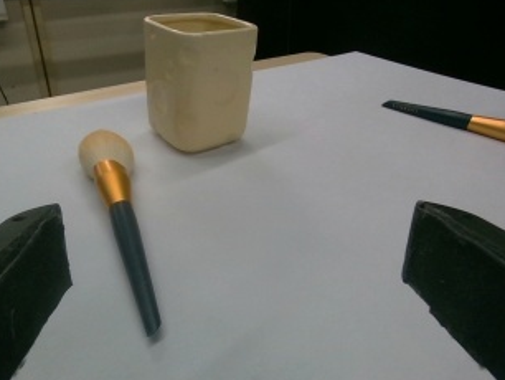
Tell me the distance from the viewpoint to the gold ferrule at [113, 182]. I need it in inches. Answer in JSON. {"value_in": 10.2}
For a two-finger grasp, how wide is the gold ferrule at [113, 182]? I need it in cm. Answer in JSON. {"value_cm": 2.3}
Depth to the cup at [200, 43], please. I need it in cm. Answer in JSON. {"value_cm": 27.7}
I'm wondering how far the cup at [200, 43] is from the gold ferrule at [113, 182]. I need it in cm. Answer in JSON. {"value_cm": 12.7}
